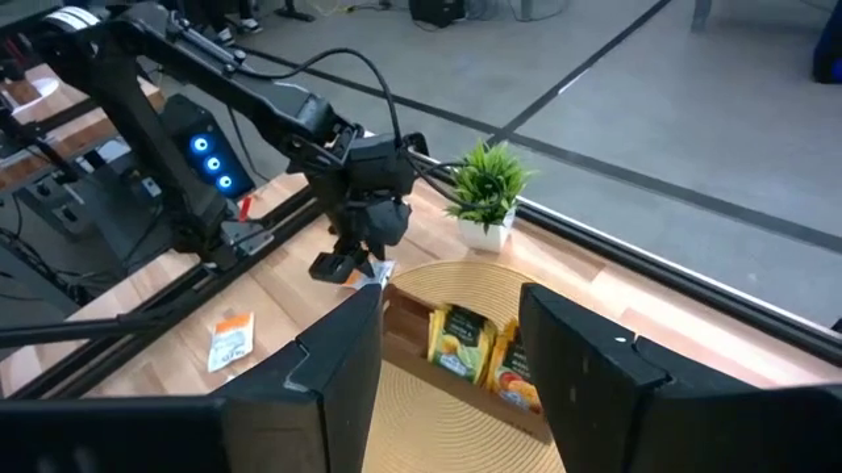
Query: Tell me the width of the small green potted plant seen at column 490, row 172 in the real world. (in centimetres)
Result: 8.3 centimetres.
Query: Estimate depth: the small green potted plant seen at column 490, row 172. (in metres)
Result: 0.558 metres.
